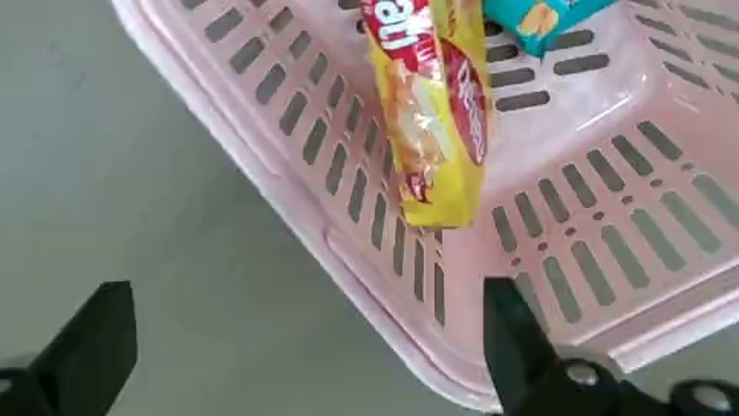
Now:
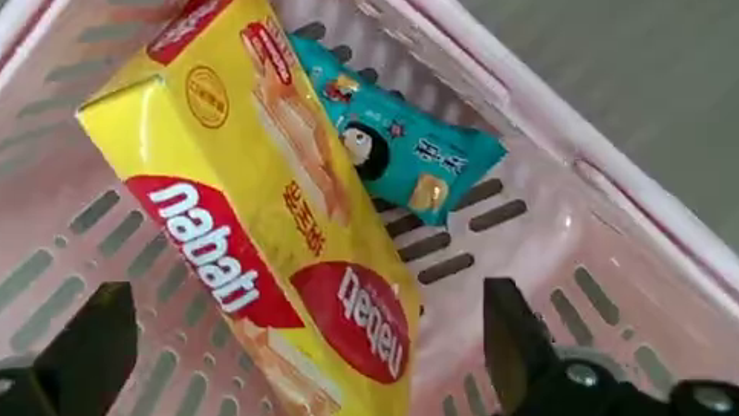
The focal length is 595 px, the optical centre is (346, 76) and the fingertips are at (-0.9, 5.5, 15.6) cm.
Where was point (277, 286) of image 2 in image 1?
[433, 39]
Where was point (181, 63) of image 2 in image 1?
out of view
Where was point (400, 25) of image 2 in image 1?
out of view
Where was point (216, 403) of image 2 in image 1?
[332, 145]
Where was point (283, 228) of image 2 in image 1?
out of view
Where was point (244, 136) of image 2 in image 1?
out of view
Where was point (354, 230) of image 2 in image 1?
[472, 34]
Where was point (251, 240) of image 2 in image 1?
out of view
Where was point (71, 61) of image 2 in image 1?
out of view
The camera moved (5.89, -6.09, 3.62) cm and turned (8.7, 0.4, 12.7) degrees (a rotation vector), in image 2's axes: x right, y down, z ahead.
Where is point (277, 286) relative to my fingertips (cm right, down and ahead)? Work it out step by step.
Match in image 1: (433, 39)
Lens distortion: small
Without the rotation = (433, 39) rotated by (-8.7, -0.4, -12.7) degrees = (428, 111)
Shift in y = 111 - 286 = -175 px
Pixels from centre = 111 - 76 = 35 px
Depth = (focal length * move down - pixels from centre * move ahead) / shift = (595 * (-6.09) - 35 * 3.62) / (-175) = (-3623.55 - 126.7) / (-175) = -3750.25 / (-175) = 21.4 cm
Right of the camera = (x - centre x) * depth / focal length = (277 - 346) * 21.4 / 595 = -2.5 cm
Down from the camera = (y - centre y) * depth / focal length = (286 - 76) * 21.4 / 595 = 7.6 cm
From the fingertips = (right, down, depth) - fingertips = (-2.5, 7.6, 21.4) - (-0.9, 5.5, 15.6) = (-1.6, 2.1, 5.8) cm
Between the fingers? no
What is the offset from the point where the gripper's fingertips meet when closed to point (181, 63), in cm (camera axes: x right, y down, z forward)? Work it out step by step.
Match in image 1: out of view, so can't triangulate
Estimated depth: about 19.0 cm
Right of the camera = (x - centre x) * depth / focal length = (181 - 346) * 19.0 / 595 = -5.3 cm
Down from the camera = (y - centre y) * depth / focal length = (63 - 76) * 19.0 / 595 = -0.4 cm
From the fingertips = (right, down, depth) - fingertips = (-5.3, -0.4, 19.0) - (-0.9, 5.5, 15.6) = (-4.4, -5.9, 3.4) cm
Between the fingers? no
